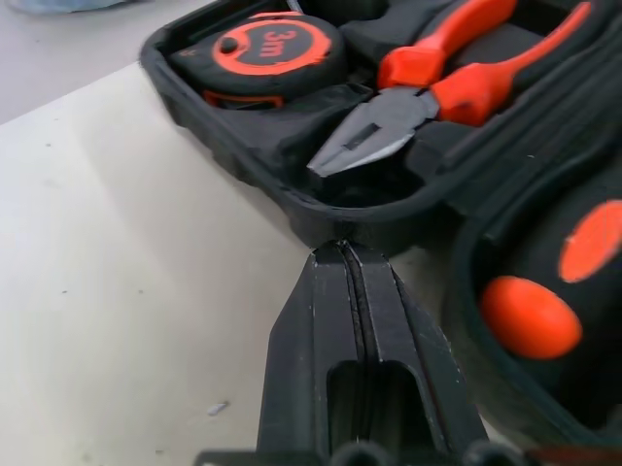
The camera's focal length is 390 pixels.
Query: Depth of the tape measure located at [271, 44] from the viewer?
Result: About 5.7 inches.
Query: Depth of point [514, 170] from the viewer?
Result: About 4.0 inches.
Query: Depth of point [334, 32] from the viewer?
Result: About 5.8 inches.
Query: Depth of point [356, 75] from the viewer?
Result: About 6.0 inches.
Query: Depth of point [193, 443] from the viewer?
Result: About 3.6 inches.
